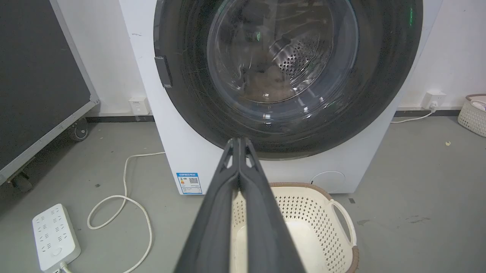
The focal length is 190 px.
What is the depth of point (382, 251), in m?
0.510
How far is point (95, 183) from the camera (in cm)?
75.3
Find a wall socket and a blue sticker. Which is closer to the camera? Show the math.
Wall socket: at (434, 96), depth ≈ 96.3 cm
Blue sticker: at (188, 178), depth ≈ 60.0 cm
Comparison: 60.0 < 96.3
Answer: blue sticker
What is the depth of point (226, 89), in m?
0.451
